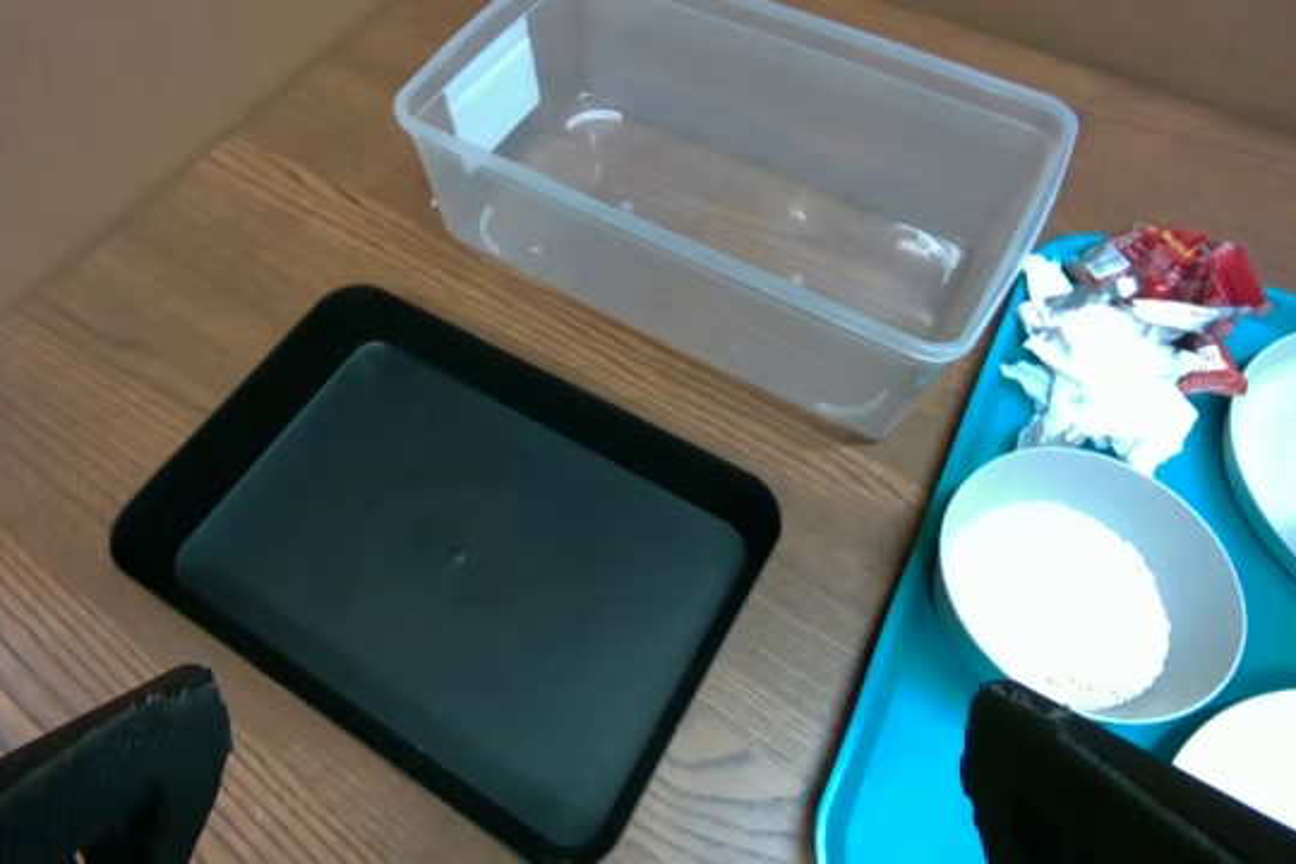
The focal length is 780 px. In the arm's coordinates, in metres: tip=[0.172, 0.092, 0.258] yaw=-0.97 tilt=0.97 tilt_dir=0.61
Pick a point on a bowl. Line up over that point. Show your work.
Bowl: at (1078, 478)
Going straight down, the gripper lands at: (601, 827)
Offset right in the image ≈ 0.221 m
Offset up in the image ≈ 0.144 m
Image right, in the arm's axes = (cos(yaw), sin(yaw)) = (cos(-0.97), sin(-0.97)) = (0.565, -0.825)
Image up, in the arm's axes = (-sin(yaw), cos(yaw)) = (0.825, 0.565)
Move = offset right * image right + offset up * image up = 0.221 * (0.565, -0.825) + 0.144 * (0.825, 0.565) = (0.244, -0.101) m
Target = tip + move = (0.172, 0.092) + (0.244, -0.101) = (0.416, -0.009) m
Length of the move = sqrt(0.244^2 + (-0.101)^2) = 0.264 m
Lined up before moving (within 0.02 m)? 0.264 >= 0.02, so no
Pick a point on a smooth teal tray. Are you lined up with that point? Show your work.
Smooth teal tray: at (896, 817)
Going straight down, the gripper lands at: (601, 827)
Offset right in the image ≈ 0.124 m
Offset up in the image ≈ 0.005 m
Image right, in the arm's axes = (cos(yaw), sin(yaw)) = (cos(-0.97), sin(-0.97)) = (0.565, -0.825)
Image up, in the arm's axes = (-sin(yaw), cos(yaw)) = (0.825, 0.565)
Move = offset right * image right + offset up * image up = 0.124 * (0.565, -0.825) + 0.005 * (0.825, 0.565) = (0.074, -0.099) m
Target = tip + move = (0.172, 0.092) + (0.074, -0.099) = (0.246, -0.007) m
Length of the move = sqrt(0.074^2 + (-0.099)^2) = 0.124 m
Lined up (within 0.02 m)? 0.124 >= 0.02, so no
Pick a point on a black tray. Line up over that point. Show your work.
Black tray: at (464, 550)
Going straight down, the gripper lands at: (601, 827)
Offset right in the image ≈ -0.069 m
Offset up in the image ≈ 0.124 m
Image right, in the arm's axes = (cos(yaw), sin(yaw)) = (cos(-0.97), sin(-0.97)) = (0.565, -0.825)
Image up, in the arm's axes = (-sin(yaw), cos(yaw)) = (0.825, 0.565)
Move = offset right * image right + offset up * image up = -0.069 * (0.565, -0.825) + 0.124 * (0.825, 0.565) = (0.063, 0.127) m
Target = tip + move = (0.172, 0.092) + (0.063, 0.127) = (0.235, 0.219) m
Length of the move = sqrt(0.063^2 + 0.127^2) = 0.142 m
Lined up before moving (within 0.02 m)? 0.142 >= 0.02, so no
